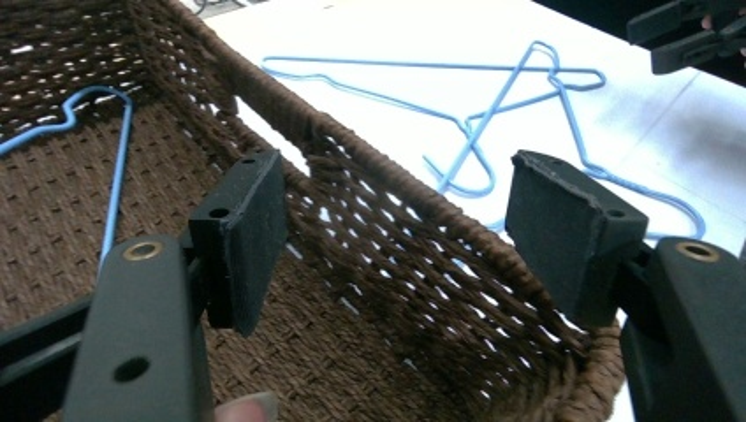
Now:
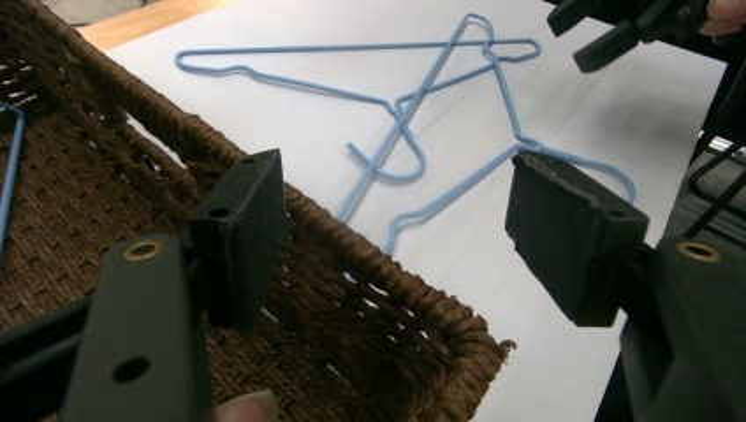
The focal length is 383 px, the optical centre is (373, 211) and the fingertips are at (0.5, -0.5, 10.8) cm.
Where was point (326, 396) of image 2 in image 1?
[406, 388]
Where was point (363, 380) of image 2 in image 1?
[445, 376]
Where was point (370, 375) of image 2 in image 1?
[458, 370]
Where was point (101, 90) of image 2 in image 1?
[228, 85]
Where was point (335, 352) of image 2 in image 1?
[421, 347]
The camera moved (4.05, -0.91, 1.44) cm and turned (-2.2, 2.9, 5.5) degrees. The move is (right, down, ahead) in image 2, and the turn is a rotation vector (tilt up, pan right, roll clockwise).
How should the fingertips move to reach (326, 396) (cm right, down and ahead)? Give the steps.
In image 1: (406, 388)
Lens distortion: small
Without the rotation = (406, 388) rotated by (2.2, -2.9, -5.5) degrees = (402, 367)
Disparity in x = 402 - 326 = 76 px
Pixels from centre = 402 - 373 = 29 px
Depth = (focal length * move right - pixels from centre * move ahead) / disparity = (383 * 4.05 - 29 * 1.44) / 76 = (1551.15 - 41.76) / 76 = 1509.39 / 76 = 19.9 cm
Right of the camera = (x - centre x) * depth / focal length = (326 - 373) * 19.9 / 383 = -2.4 cm
Down from the camera = (y - centre y) * depth / focal length = (396 - 211) * 19.9 / 383 = 9.6 cm
From the fingertips = (right, down, depth) - fingertips = (-2.4, 9.6, 19.9) - (0.5, -0.5, 10.8) = (-2.9, 10.1, 9.1) cm
Would the fingertips close on that exact spot? no
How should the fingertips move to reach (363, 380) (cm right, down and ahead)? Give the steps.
In image 1: (445, 376)
Lens distortion: small
Without the rotation = (445, 376) rotated by (2.2, -2.9, -5.5) degrees = (439, 351)
Disparity in x = 439 - 363 = 76 px
Pixels from centre = 439 - 373 = 66 px
Depth = (focal length * move right - pixels from centre * move ahead) / disparity = (383 * 4.05 - 66 * 1.44) / 76 = (1551.15 - 95.04) / 76 = 1456.11 / 76 = 19.2 cm
Right of the camera = (x - centre x) * depth / focal length = (363 - 373) * 19.2 / 383 = -0.5 cm
Down from the camera = (y - centre y) * depth / focal length = (380 - 211) * 19.2 / 383 = 8.5 cm
From the fingertips = (right, down, depth) - fingertips = (-0.5, 8.5, 19.2) - (0.5, -0.5, 10.8) = (-1.0, 9.0, 8.4) cm
Would the fingertips close on that exact spot? no
